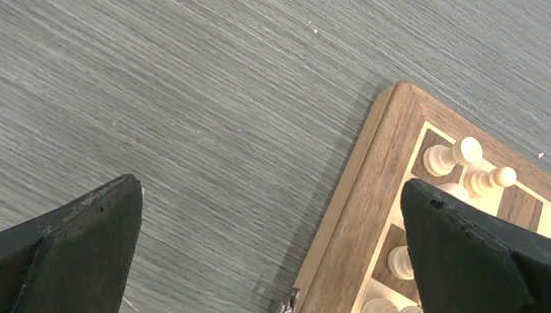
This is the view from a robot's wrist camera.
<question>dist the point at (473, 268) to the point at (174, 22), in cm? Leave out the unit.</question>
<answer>20.1</answer>
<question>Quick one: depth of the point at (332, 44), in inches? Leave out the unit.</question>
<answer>10.6</answer>
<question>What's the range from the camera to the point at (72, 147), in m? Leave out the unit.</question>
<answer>0.210</answer>
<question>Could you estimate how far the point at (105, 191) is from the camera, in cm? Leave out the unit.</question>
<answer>12.6</answer>
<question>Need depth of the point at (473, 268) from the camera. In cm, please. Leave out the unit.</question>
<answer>9.6</answer>
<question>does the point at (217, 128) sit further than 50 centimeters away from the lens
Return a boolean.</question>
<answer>False</answer>
